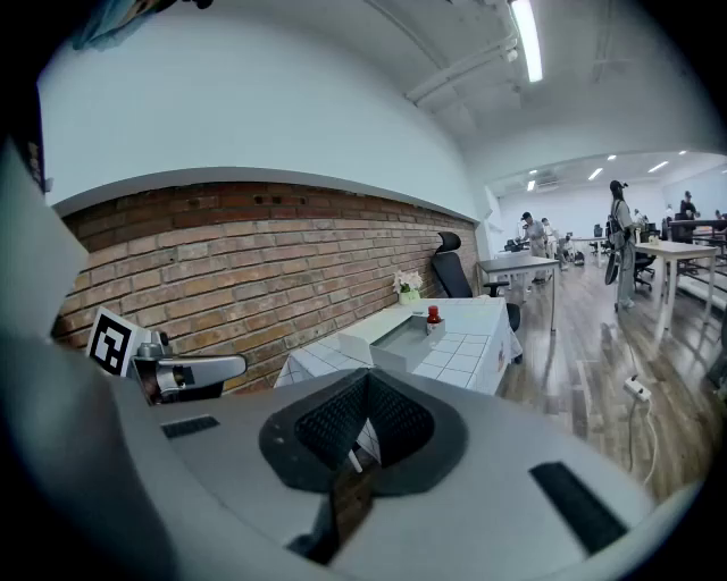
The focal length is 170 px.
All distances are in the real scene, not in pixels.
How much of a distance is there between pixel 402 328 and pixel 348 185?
710mm

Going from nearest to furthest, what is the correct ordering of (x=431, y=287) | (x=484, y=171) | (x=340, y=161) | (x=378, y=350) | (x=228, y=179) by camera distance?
(x=378, y=350) < (x=228, y=179) < (x=340, y=161) < (x=431, y=287) < (x=484, y=171)

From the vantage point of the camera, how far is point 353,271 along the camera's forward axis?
889 mm

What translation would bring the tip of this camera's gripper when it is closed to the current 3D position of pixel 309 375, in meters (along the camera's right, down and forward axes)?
(-0.170, 0.226, 0.381)

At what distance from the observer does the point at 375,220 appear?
3.347 ft

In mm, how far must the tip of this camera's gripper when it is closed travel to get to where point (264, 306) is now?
619

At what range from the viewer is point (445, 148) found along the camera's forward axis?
1.812m

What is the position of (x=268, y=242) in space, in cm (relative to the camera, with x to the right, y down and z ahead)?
(-38.7, -17.4, 61.9)

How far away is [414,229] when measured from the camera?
1.299 metres

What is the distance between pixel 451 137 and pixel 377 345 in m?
3.470

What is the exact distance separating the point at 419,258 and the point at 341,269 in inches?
29.23

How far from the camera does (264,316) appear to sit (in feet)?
1.943

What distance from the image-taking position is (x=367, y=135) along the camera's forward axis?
82.6 cm

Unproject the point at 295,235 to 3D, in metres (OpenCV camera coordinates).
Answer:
(-0.302, -0.218, 0.694)

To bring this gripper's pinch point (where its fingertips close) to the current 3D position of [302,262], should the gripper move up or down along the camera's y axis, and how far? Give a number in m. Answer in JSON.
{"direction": "up", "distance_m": 0.153}

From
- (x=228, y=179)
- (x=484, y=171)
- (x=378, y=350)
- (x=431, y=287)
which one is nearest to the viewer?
(x=378, y=350)

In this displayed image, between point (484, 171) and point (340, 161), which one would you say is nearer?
point (340, 161)

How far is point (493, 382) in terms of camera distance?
1.575ft

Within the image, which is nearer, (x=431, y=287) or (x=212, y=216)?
(x=212, y=216)

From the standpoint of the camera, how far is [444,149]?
176.1cm

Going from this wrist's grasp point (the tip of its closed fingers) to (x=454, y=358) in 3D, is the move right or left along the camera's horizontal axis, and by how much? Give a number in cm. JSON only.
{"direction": "right", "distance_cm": 23.7}

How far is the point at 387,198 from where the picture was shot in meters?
1.047

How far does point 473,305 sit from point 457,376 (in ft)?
1.631

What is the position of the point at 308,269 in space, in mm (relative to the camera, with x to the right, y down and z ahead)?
(-251, -72, 725)

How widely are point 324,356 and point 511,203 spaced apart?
4544mm

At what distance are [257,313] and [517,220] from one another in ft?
15.367
